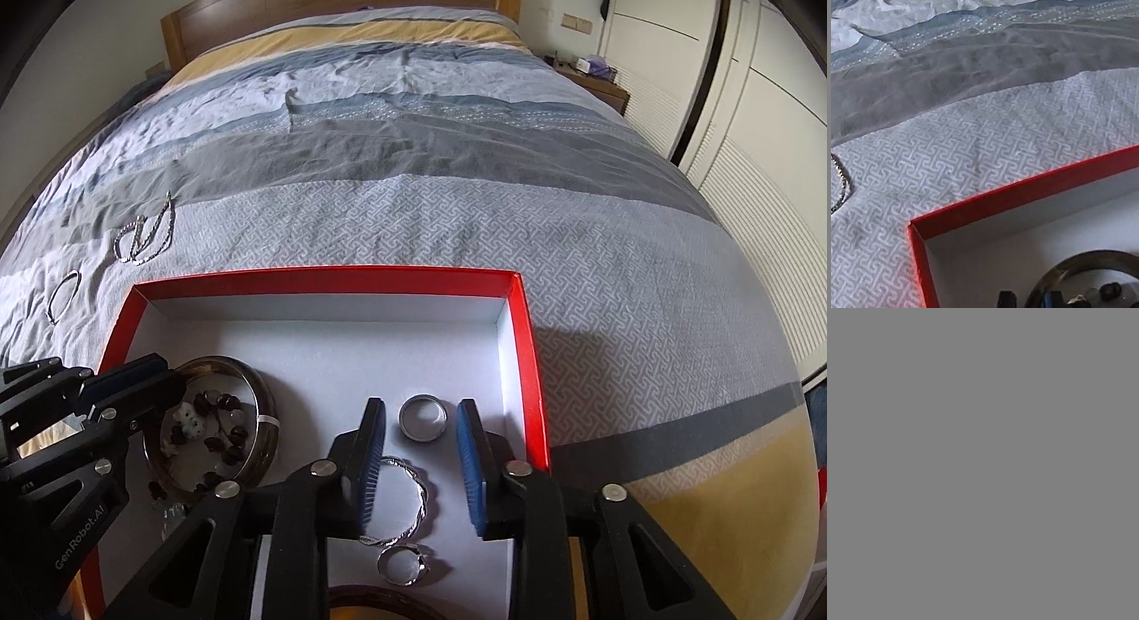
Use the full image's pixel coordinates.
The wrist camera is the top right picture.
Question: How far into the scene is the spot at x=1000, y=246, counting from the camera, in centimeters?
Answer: Depth: 14.5 centimeters.

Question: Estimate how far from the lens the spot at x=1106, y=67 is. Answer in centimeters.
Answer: Looks like 25.8 centimeters.

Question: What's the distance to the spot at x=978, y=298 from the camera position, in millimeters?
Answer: Somewhere near 130 millimeters.

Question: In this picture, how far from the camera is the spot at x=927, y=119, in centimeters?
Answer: Close to 22.4 centimeters.

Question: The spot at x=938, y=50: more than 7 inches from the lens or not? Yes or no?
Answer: yes

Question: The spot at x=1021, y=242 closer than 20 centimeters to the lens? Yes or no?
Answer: yes

